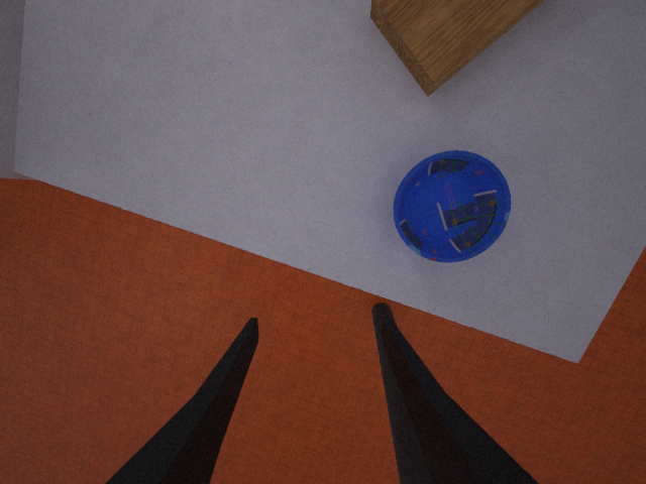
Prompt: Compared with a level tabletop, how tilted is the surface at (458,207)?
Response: 0°

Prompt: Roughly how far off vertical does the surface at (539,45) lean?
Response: 90°

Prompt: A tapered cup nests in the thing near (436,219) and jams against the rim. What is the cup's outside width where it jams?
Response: 4.5 inches

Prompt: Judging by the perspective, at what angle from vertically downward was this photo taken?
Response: 11°

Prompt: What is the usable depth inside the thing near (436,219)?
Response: 1.5 inches

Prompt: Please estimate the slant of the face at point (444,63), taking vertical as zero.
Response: 90°

